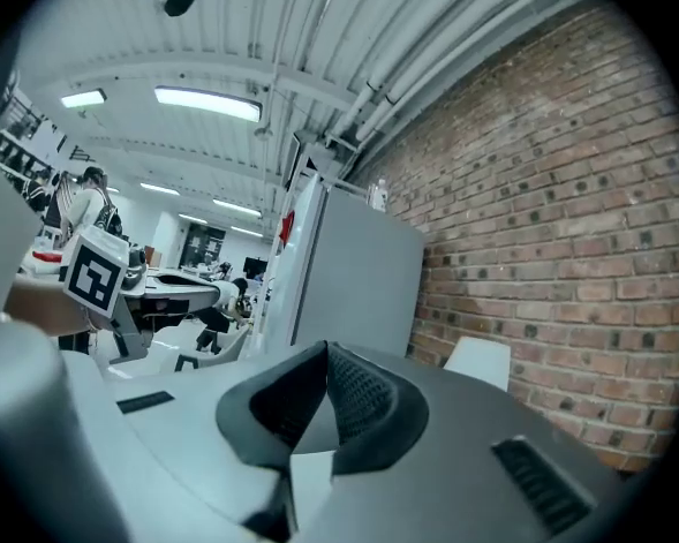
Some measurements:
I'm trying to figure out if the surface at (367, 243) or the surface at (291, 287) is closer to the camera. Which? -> That's the surface at (291, 287).
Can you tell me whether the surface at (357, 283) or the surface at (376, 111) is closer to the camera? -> The surface at (357, 283) is in front.
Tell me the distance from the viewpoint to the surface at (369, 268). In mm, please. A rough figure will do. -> Somewhere near 608 mm.
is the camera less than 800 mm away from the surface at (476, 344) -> Yes
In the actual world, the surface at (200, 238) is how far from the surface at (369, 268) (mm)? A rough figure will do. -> About 5072 mm, straight-line.
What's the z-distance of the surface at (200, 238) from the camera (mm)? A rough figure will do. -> Depth: 3830 mm.
